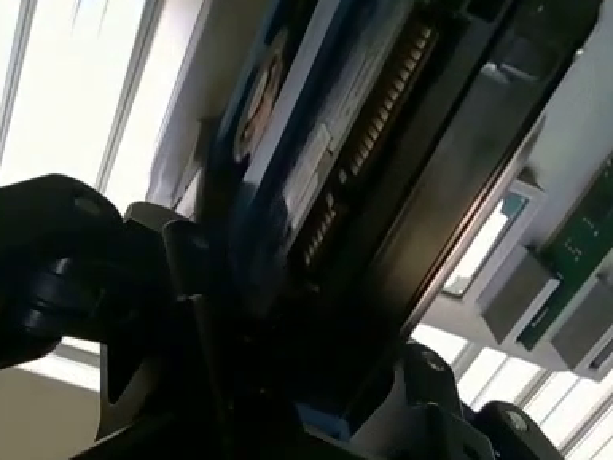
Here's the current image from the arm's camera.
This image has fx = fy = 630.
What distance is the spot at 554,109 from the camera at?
Depth: 231 millimetres.
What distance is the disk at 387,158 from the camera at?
Depth: 85 millimetres.
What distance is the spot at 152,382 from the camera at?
Depth: 94 millimetres.
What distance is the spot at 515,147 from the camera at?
Depth: 80 millimetres.
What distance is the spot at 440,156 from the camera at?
Depth: 82 millimetres.
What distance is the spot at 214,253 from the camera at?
Depth: 123 millimetres.
